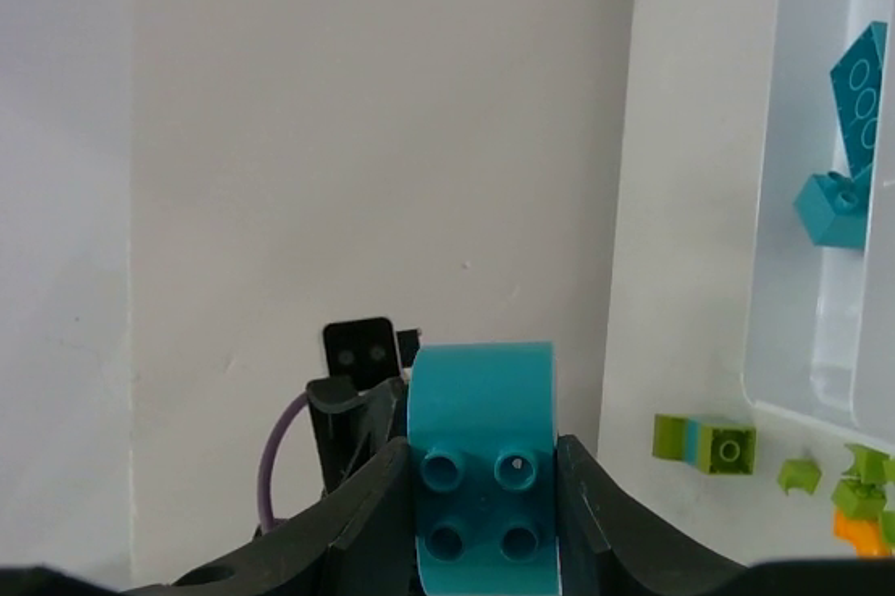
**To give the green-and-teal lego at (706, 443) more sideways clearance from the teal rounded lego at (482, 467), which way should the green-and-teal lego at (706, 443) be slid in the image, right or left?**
Right.

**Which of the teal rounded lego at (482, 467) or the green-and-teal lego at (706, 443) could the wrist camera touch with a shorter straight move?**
The teal rounded lego.

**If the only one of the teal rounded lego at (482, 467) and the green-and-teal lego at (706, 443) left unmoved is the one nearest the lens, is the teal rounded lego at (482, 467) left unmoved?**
Yes.

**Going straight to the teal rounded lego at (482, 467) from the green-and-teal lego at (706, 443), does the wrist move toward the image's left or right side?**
Left.

